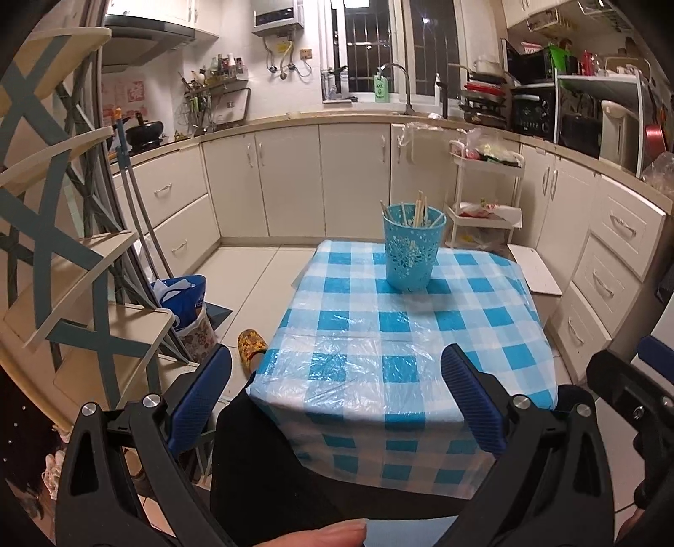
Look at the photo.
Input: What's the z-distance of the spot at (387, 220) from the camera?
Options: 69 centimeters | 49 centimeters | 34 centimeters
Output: 49 centimeters
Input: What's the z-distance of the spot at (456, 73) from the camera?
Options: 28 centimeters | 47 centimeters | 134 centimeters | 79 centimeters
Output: 134 centimeters
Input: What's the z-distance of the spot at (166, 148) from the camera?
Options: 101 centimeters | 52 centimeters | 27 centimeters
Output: 101 centimeters
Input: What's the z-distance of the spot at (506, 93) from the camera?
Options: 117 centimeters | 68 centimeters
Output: 117 centimeters
